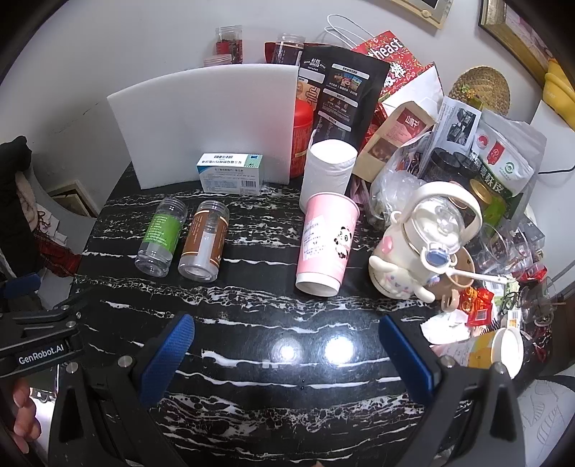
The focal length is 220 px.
Depth comparison between the surface at column 172, row 167 and the pink paper cup @ column 325, row 244: which is farther?
the surface at column 172, row 167
Depth comparison between the white roll @ column 329, row 169 and the surface at column 378, row 196: which is farther?
the surface at column 378, row 196
Depth comparison between the cartoon kettle @ column 421, row 248 and the black marble table @ column 288, row 359: which is farther?
the black marble table
Depth comparison between the surface at column 377, row 151 and the surface at column 319, row 239: which is farther?
the surface at column 377, row 151
Depth comparison between the surface at column 403, row 183 and the surface at column 401, row 90: which is farther?
the surface at column 401, row 90
